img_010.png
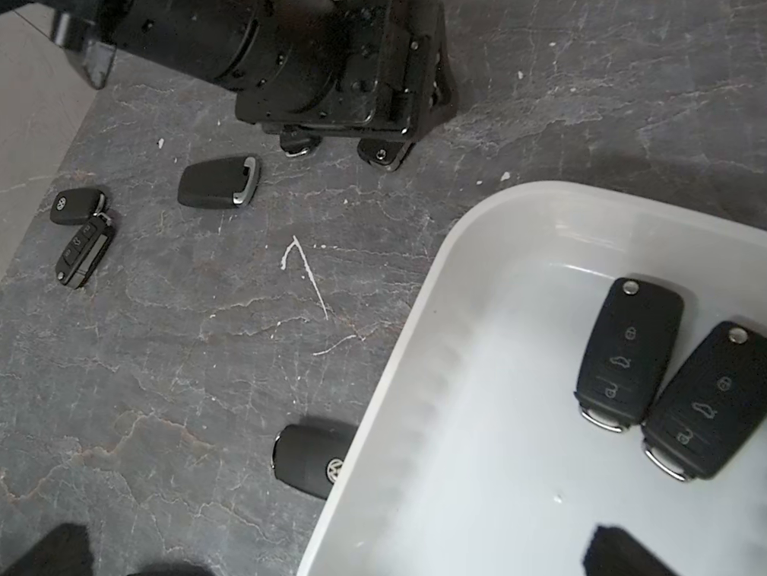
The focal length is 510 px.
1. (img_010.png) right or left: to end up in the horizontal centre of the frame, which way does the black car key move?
left
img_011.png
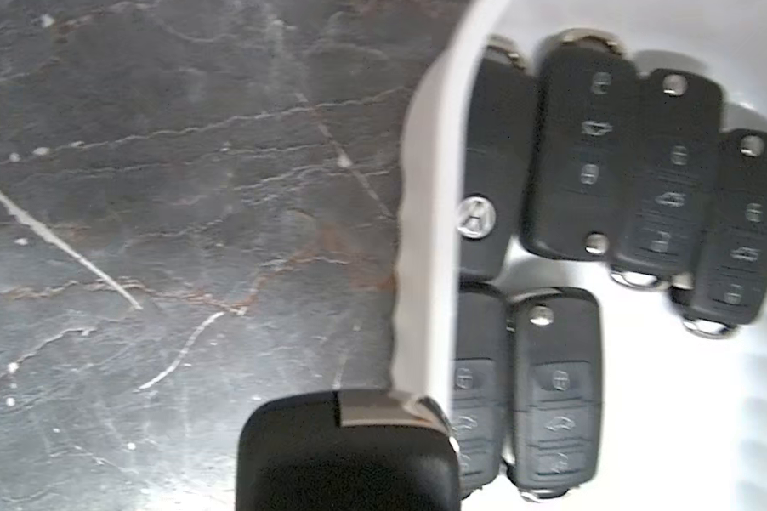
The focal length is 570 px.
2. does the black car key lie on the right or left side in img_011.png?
right
